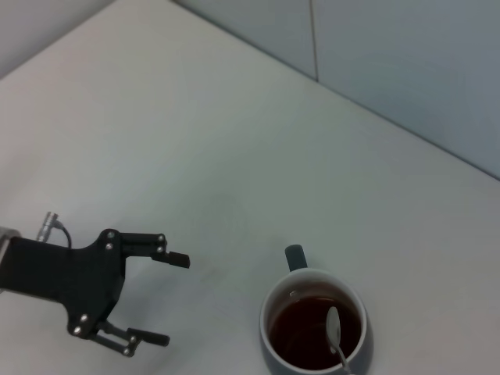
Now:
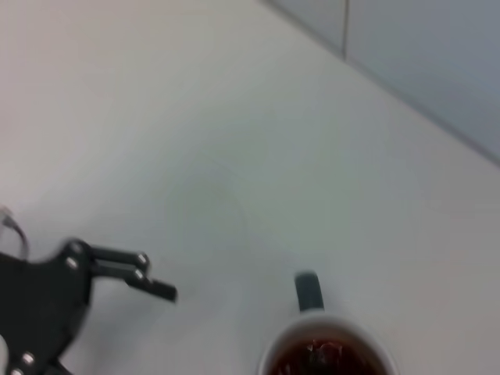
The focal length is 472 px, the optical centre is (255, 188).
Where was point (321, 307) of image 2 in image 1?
[305, 267]
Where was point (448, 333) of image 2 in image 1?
[409, 279]
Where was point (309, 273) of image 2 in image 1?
[295, 245]
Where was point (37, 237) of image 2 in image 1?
[75, 235]
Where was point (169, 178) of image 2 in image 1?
[178, 178]
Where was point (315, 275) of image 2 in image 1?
[300, 246]
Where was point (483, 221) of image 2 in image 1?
[436, 189]
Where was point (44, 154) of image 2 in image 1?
[73, 168]
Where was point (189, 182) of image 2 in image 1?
[194, 180]
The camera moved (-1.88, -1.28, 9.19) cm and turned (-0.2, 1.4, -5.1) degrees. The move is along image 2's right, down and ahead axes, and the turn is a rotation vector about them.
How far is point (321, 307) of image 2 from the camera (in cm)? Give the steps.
Same point in image 1: (305, 267)
Lens distortion: small
Corrected for the turn = (305, 267) rotated by (0.2, -1.4, 5.1) degrees = (286, 269)
Disparity in y = 269 - 307 = -38 px
Pixels from centre = 269 - 188 = 81 px
Depth = (focal length * move down - pixels from centre * move ahead) / disparity = (472 * (-1.28) - 81 * 9.19) / (-38) = (-604.16 - 744.39) / (-38) = -1348.55 / (-38) = 35.5 cm
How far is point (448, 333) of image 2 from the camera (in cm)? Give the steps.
Same point in image 1: (409, 279)
Lens distortion: small
Corrected for the turn = (409, 279) rotated by (0.2, -1.4, 5.1) degrees = (388, 289)
Disparity in x = 388 - 448 = -60 px
Pixels from centre = 388 - 255 = 133 px
Depth = (focal length * move right - pixels from centre * move ahead) / disparity = (472 * (-1.88) - 133 * 9.19) / (-60) = (-887.36 - 1222.27) / (-60) = -2109.63 / (-60) = 35.2 cm
